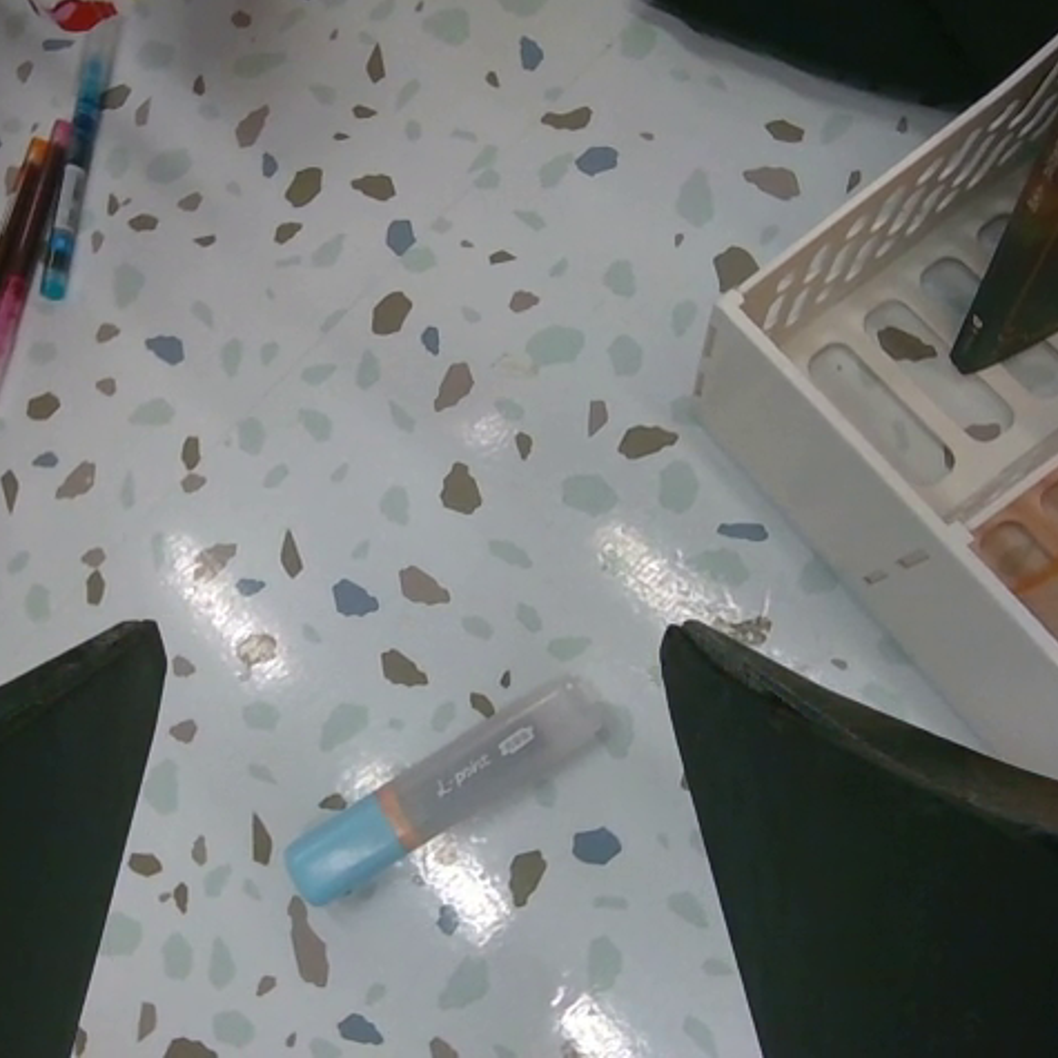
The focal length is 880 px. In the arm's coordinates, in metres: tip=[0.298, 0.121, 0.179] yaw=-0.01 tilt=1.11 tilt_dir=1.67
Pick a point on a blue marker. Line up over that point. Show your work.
Blue marker: pixel (99, 50)
Going straight down, the gripper lands at: (519, 690)
Offset right in the picture ≈ -0.185 m
Offset up in the picture ≈ 0.292 m
Picture right, in the arm's axes = (cos(yaw), sin(yaw)) = (cos(-0.01), sin(-0.01)) = (1.000, -0.010)
Picture up, in the arm's axes = (-sin(yaw), cos(yaw)) = (0.010, 1.000)
Move = offset right × picture right + offset up × picture up = -0.185 × (1.000, -0.010) + 0.292 × (0.010, 1.000) = (-0.182, 0.294) m
New position = tip + move = (0.298, 0.121) + (-0.182, 0.294) = (0.116, 0.415) m
Distance to move = √((-0.182)² + 0.294²) = 0.346 m
Lined up before the move (within 0.02 m)? 0.346 ≥ 0.02, so no
